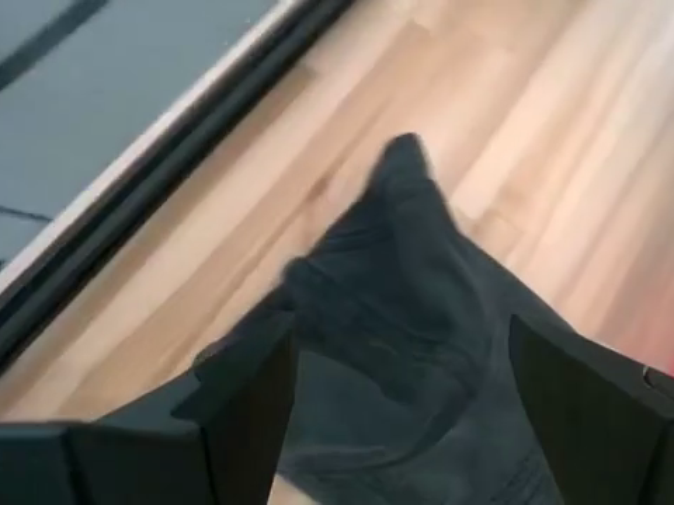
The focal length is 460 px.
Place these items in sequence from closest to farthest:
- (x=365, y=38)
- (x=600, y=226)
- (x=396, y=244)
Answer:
(x=396, y=244) → (x=600, y=226) → (x=365, y=38)

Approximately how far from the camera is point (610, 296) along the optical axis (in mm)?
271

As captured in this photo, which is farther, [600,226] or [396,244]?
[600,226]

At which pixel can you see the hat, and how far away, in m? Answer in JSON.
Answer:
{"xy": [405, 323], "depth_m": 0.246}

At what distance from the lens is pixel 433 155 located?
11.71 inches

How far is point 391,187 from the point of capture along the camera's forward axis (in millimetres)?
245

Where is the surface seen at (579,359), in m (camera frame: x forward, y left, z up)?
(0.075, -0.042, -0.019)

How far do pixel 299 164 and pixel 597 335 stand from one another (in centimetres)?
21.3

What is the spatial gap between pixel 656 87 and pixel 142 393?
0.396 meters

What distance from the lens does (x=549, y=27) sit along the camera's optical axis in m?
0.329

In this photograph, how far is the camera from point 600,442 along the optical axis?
6.9 cm

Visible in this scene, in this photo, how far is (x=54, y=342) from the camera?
0.262m

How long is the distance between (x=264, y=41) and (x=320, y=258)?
0.158 metres

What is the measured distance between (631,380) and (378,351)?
184mm

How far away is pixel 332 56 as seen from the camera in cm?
31.9

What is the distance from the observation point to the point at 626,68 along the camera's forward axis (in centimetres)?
31.9

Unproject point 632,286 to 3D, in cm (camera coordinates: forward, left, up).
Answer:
(27.3, -18.6, -2.2)

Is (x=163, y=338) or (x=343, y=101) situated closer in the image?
(x=163, y=338)
